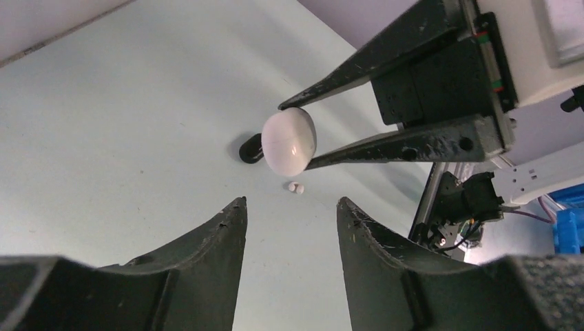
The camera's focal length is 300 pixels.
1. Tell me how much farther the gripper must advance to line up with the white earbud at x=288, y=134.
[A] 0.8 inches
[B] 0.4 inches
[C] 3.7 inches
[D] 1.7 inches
D
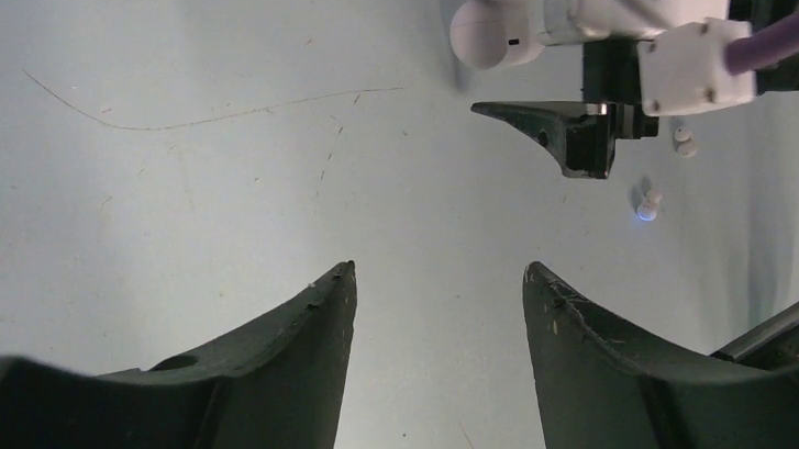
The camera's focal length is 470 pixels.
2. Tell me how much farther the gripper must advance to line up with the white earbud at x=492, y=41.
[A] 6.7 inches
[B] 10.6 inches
A
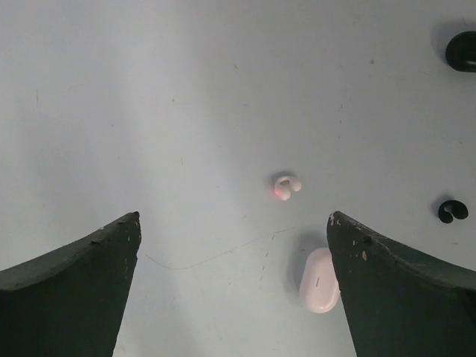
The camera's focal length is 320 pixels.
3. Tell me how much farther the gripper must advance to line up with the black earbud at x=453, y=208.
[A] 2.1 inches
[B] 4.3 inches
B
